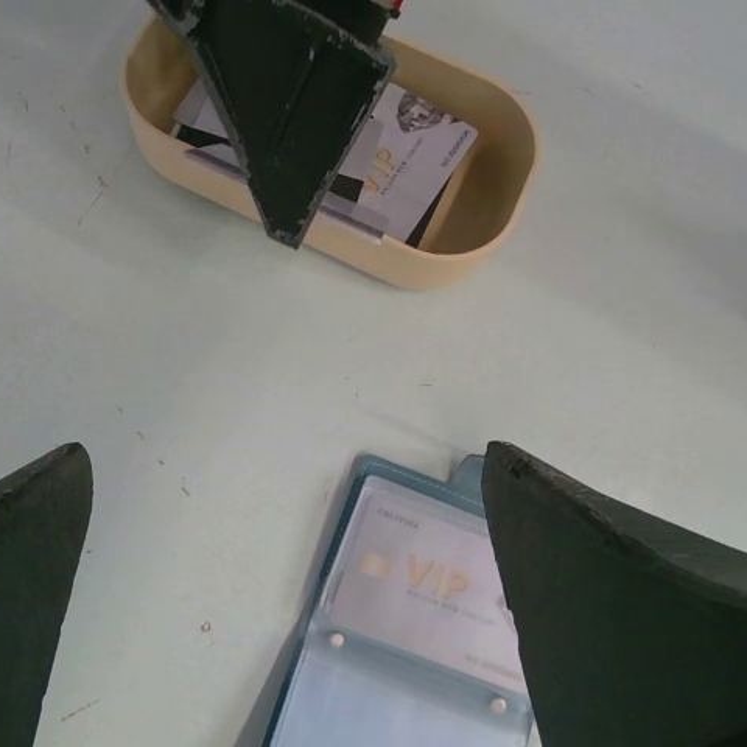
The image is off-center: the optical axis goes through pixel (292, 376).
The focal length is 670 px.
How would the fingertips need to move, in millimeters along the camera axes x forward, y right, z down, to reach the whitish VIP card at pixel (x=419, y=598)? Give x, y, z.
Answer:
(124, 53, 73)
